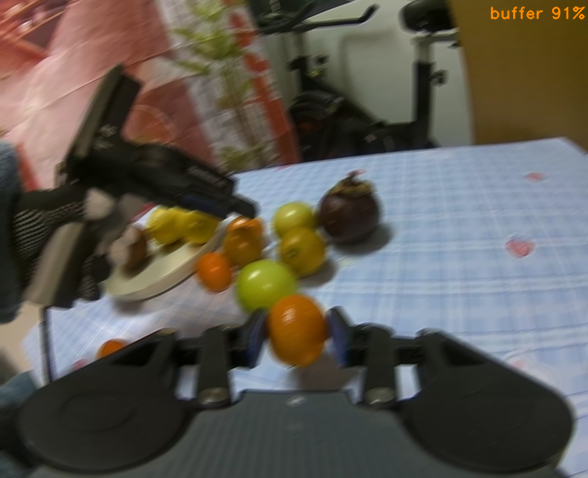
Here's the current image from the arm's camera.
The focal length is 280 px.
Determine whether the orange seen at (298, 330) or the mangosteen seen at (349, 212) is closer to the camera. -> the orange
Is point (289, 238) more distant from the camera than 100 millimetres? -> yes
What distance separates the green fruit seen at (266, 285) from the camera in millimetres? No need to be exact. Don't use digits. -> two hundred six millimetres
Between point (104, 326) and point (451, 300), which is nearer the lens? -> point (451, 300)
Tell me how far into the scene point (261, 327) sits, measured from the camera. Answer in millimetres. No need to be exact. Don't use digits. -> one hundred twenty-three millimetres
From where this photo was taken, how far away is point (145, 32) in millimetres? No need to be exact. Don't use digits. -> seven hundred eighteen millimetres
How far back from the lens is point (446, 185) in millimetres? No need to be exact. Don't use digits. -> three hundred thirteen millimetres
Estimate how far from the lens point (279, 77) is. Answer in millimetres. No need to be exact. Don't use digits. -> one thousand three hundred sixty-eight millimetres
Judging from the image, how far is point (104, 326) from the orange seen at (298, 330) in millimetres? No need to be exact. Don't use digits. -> two hundred eighty-seven millimetres
